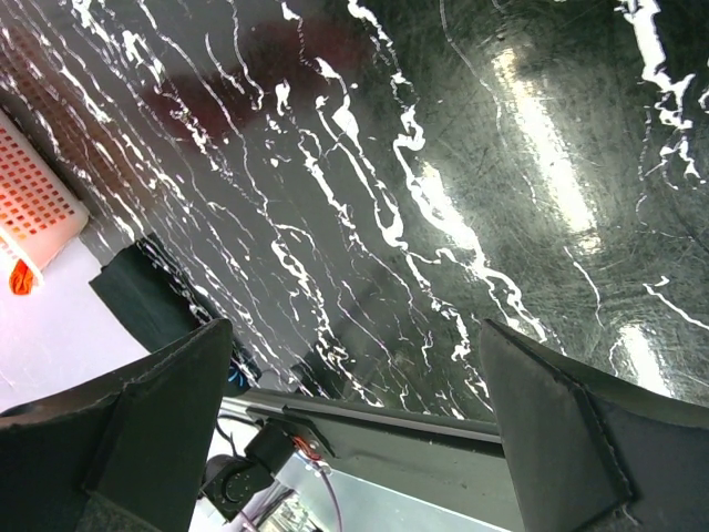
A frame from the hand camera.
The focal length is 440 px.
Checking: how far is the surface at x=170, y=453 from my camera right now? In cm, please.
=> 10.0
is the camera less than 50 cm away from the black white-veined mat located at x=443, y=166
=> yep
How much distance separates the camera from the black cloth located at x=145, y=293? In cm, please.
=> 58.9
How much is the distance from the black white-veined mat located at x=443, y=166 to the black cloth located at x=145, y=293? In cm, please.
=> 50.0
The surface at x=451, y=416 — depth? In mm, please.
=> 376
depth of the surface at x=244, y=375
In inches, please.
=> 25.4
